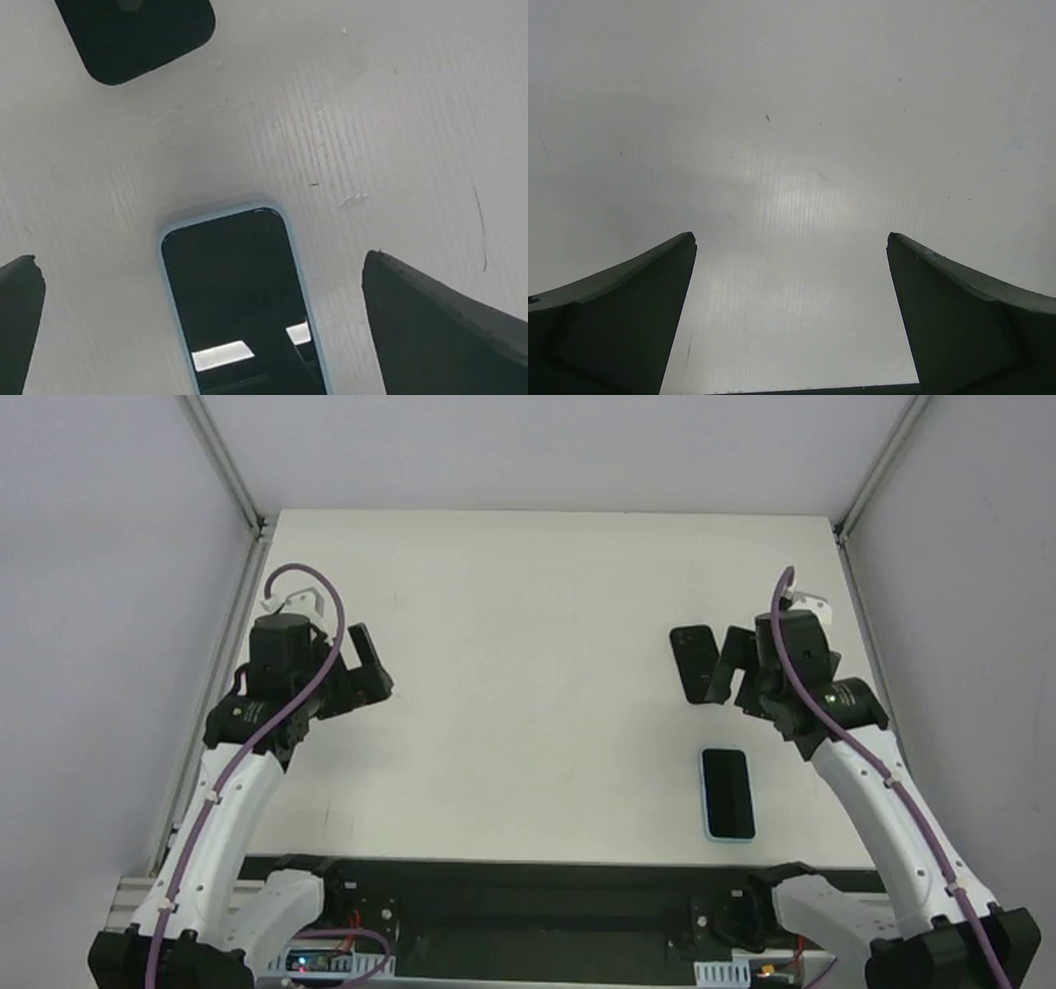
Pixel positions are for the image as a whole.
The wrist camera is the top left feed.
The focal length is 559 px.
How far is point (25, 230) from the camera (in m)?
0.319
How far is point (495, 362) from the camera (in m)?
0.083
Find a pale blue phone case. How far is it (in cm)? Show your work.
Pixel: (224, 217)
Endpoints: (190, 354), (310, 323)
Size in the image = √((310 − 190)² + (354 − 323)²) = 124 px
Actual size ≈ 6.9 cm
Distance from the camera = focal length × actual size / size in the image = 559 × 6.9 / 124 = 31.1 cm
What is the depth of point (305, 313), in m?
0.306
